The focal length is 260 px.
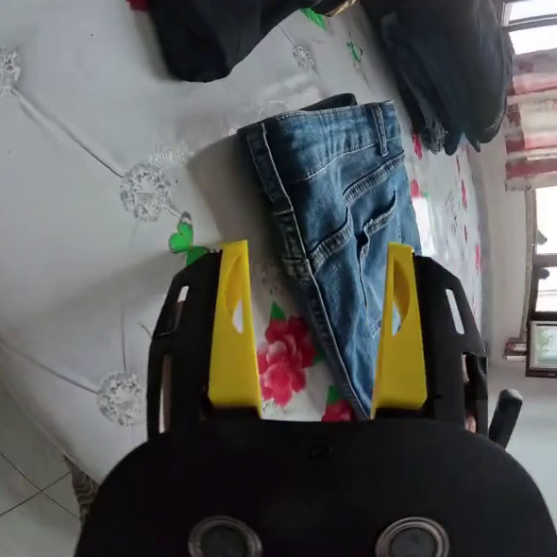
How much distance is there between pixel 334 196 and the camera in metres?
0.186

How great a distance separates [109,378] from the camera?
130mm

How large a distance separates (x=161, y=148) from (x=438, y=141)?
626 mm

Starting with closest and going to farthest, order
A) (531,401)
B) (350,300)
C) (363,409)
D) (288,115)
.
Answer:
(288,115) → (350,300) → (363,409) → (531,401)

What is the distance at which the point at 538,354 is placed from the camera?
1394mm

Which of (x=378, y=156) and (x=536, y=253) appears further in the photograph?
(x=536, y=253)

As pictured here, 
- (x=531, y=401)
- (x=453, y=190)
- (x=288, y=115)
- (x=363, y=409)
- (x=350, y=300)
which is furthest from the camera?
(x=531, y=401)

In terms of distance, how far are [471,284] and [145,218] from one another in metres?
1.405

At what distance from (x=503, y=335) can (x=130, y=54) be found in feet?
8.489

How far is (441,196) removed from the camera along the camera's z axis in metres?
0.635

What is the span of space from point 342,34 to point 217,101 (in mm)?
280

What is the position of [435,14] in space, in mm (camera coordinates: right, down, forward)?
(238, -427, 237)

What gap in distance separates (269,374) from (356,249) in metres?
0.128

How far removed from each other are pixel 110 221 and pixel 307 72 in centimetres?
24.4

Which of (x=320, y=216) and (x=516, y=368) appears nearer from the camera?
(x=320, y=216)

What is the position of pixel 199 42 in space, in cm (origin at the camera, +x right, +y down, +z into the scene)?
(-5.7, -14.3, 12.2)

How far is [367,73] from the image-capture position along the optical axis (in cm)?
32.2

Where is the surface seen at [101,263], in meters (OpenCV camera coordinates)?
(-0.094, -0.005, 0.125)

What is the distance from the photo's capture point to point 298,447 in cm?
5.2

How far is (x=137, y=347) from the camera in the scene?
141 millimetres

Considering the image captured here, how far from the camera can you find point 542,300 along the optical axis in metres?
1.521

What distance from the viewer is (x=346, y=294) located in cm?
20.9

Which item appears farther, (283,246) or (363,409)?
(363,409)
